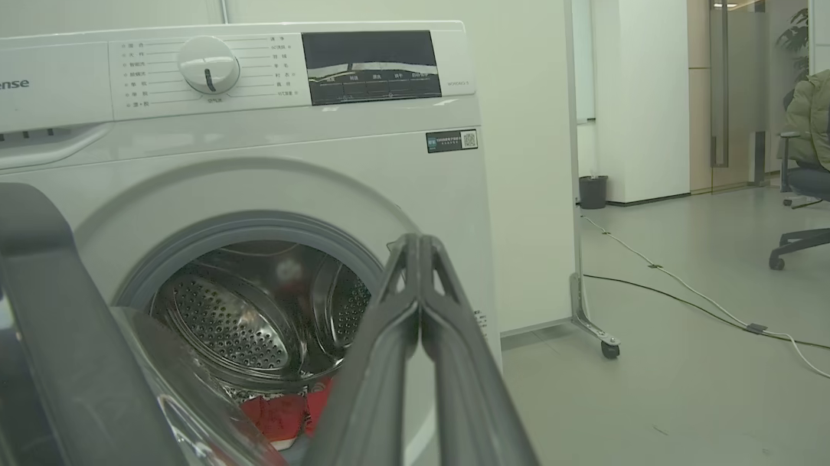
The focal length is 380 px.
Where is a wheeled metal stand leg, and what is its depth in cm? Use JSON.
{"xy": [580, 315], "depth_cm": 117.2}
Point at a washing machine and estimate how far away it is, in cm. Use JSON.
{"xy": [236, 151], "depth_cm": 35.6}
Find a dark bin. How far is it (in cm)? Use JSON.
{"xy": [589, 184], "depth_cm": 278.6}
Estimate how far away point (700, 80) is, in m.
2.77
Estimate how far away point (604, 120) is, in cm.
280.6
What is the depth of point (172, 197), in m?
0.36
